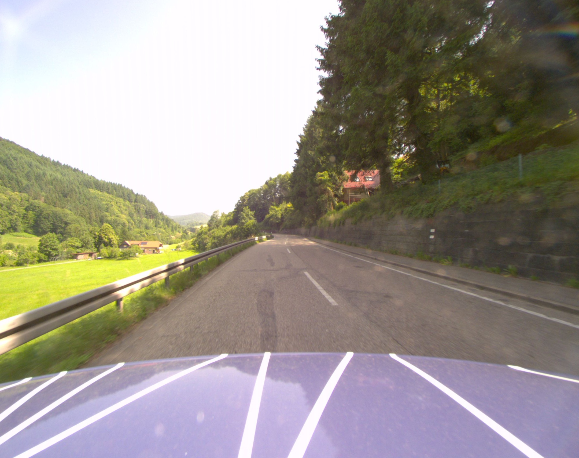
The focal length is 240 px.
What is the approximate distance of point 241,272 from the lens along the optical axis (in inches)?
383

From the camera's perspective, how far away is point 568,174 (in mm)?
6844

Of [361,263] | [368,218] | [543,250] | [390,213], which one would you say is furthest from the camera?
[368,218]

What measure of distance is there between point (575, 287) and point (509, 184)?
3967 mm

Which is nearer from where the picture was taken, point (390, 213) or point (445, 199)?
point (445, 199)

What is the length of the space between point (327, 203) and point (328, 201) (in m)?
2.14

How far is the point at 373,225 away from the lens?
1744 centimetres

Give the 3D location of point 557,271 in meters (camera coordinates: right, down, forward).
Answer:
(6.22, 1.01, 6.33)

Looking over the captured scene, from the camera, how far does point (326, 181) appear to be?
40533 millimetres

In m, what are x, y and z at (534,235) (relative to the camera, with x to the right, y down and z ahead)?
(6.29, 0.17, 6.96)

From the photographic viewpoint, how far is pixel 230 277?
8632 millimetres

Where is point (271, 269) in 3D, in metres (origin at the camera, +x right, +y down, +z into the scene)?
(-0.86, 1.80, 10.74)

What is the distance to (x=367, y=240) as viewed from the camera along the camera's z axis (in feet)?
58.9

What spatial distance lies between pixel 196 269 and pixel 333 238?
73.7 feet

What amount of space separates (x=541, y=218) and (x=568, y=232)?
63cm

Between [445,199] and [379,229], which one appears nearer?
[445,199]

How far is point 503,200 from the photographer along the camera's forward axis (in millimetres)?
8039

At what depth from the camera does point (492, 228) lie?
27.0ft

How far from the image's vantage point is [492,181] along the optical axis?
9304mm

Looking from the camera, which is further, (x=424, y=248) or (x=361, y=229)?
(x=361, y=229)

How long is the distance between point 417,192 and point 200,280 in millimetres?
11935

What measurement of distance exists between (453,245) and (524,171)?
3332mm

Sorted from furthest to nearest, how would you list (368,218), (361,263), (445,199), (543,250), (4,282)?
(4,282) > (368,218) > (361,263) > (445,199) > (543,250)
